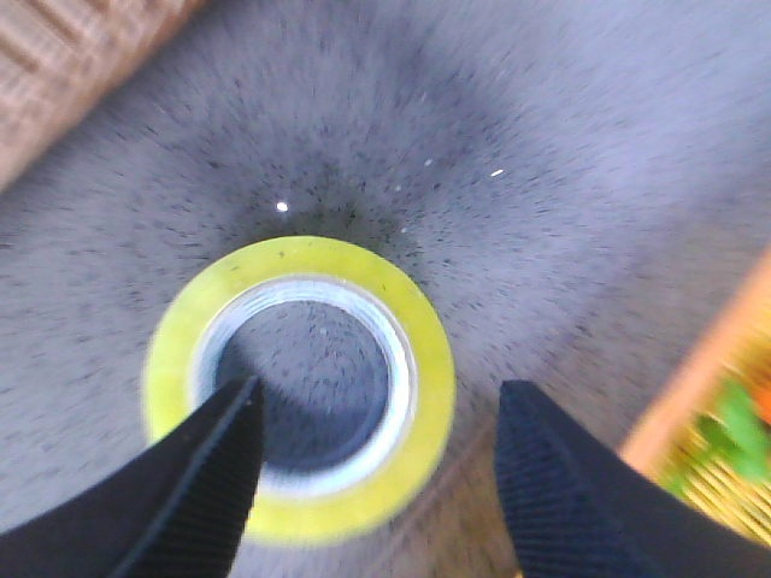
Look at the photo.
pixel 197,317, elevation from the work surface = 41 mm
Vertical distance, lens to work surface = 262 mm
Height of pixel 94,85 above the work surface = 19 mm
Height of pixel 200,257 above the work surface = 0 mm
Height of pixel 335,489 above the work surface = 39 mm
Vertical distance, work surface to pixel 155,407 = 42 mm
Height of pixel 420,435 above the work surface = 40 mm
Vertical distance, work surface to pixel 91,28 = 34 mm
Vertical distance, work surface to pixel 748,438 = 41 mm
